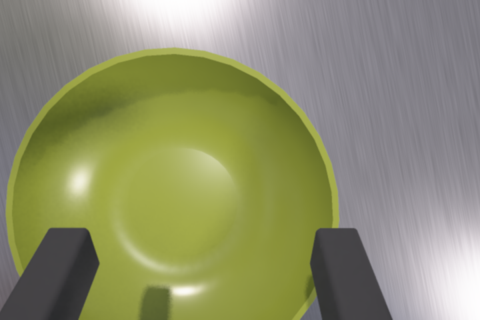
**Question:** How far in front of the tool tip does the bowl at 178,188 sit along the gripper's axis, ignoring sideways offset? Tell me briefly.
**Answer:** The bowl: 7.6 centimetres.

**Question:** What is the distance that the fingertips are from pixel 77,29? Tell me briefly.
**Answer:** I estimate 15.4 centimetres.

**Question:** Ignoring left-right and up-down, how far ahead of the fingers along the gripper's axis is pixel 453,267? Tell me briefly.
**Answer:** 5.6 centimetres.

